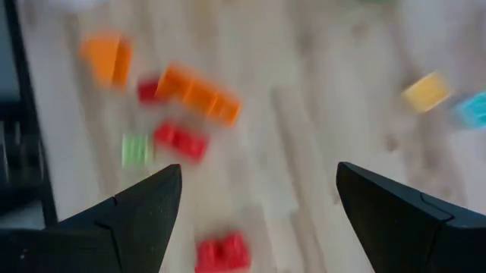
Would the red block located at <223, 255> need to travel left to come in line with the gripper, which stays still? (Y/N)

N

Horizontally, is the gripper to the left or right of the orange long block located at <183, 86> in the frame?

right

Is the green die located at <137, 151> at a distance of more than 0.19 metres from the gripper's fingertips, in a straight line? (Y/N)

Y

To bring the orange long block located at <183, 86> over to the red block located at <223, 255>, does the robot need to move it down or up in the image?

down

